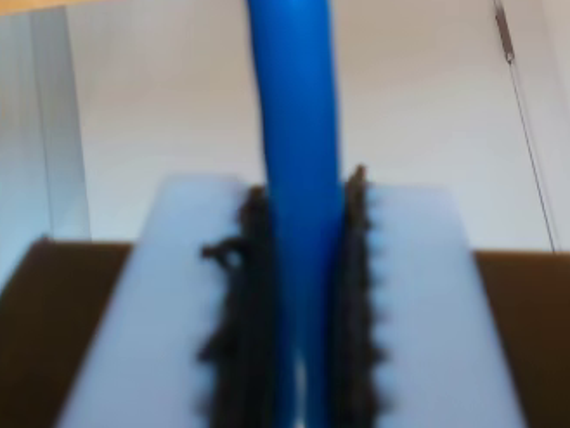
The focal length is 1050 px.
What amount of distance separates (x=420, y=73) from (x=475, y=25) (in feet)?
0.514

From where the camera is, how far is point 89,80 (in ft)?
6.456

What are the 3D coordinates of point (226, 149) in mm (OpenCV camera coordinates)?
(-107, -117, 1925)

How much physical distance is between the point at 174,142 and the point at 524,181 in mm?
631

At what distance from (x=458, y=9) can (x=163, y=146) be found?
598mm

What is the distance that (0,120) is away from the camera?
1.926 meters

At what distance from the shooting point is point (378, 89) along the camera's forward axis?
1856 mm

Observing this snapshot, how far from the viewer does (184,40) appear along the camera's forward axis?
1.998 meters

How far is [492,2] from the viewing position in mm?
1963

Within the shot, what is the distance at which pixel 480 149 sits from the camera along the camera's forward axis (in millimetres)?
1838

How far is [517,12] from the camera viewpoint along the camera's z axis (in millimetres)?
1959

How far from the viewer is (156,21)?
2.011 meters

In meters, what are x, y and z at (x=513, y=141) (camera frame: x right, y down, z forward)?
(0.406, -0.129, 1.856)

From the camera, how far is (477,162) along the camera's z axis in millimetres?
1826

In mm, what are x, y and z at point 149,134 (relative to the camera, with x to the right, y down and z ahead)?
(-245, -145, 1930)

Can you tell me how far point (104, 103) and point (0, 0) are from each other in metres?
1.287
